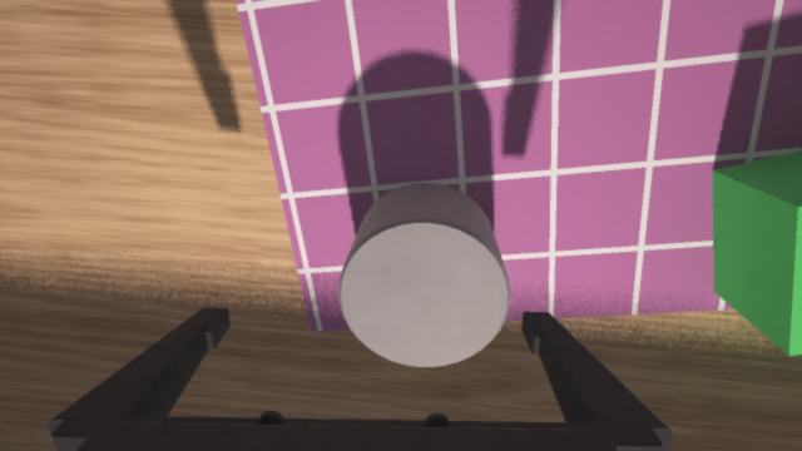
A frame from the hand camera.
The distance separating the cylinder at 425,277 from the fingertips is 2 centimeters.
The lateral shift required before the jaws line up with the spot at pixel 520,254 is 6 centimeters to the right.
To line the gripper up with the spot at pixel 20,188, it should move 16 centimeters to the left and 3 centimeters up.
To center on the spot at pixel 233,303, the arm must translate left.
